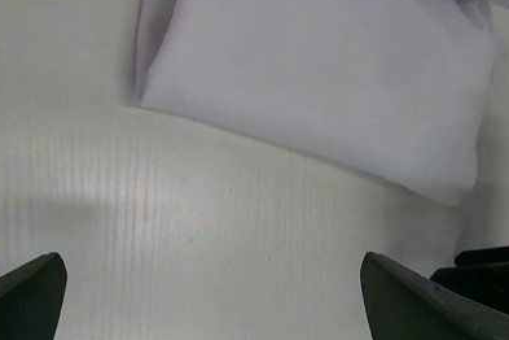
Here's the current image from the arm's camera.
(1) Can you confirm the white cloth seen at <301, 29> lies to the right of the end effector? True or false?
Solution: true
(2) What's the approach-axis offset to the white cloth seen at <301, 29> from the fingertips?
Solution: 163 mm
